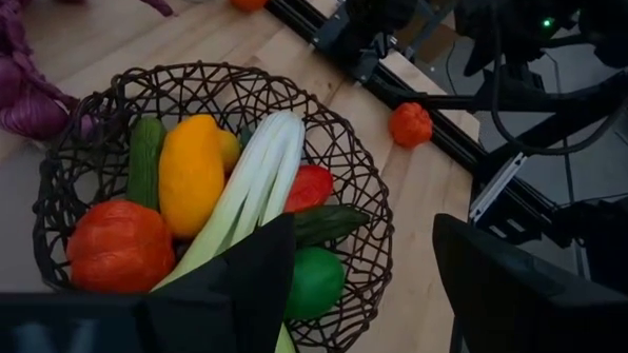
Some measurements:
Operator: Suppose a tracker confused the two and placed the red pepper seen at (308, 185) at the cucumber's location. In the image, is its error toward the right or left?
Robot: left
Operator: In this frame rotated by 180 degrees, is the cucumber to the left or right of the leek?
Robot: right
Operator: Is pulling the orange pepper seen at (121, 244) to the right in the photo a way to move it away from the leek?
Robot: no
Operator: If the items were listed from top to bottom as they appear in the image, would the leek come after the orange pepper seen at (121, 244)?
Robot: no
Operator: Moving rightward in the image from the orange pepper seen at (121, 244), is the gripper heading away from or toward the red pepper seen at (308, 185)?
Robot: toward
